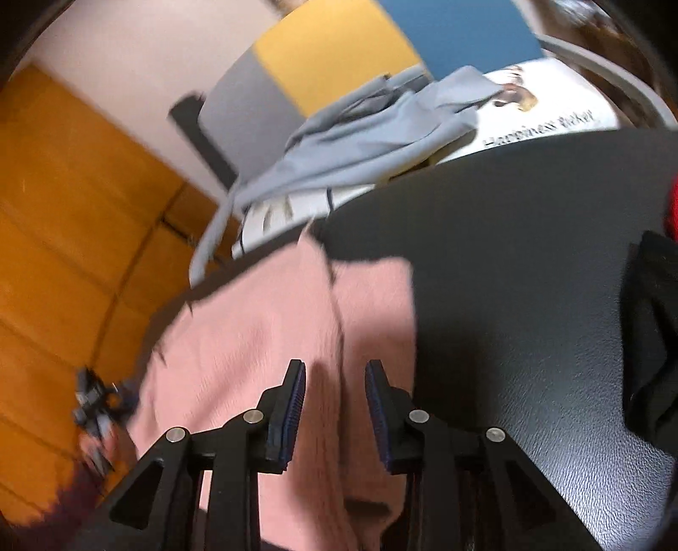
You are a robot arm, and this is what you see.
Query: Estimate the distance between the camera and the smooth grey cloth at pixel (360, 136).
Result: approximately 50 centimetres
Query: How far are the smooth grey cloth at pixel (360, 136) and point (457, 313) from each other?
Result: approximately 50 centimetres
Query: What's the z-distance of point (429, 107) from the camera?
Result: approximately 40 centimetres
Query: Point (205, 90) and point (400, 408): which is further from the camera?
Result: point (205, 90)
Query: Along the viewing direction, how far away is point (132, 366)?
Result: approximately 86 centimetres
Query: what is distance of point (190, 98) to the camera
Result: approximately 74 centimetres
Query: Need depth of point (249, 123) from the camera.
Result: approximately 71 centimetres
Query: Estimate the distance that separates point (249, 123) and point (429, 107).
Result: approximately 60 centimetres
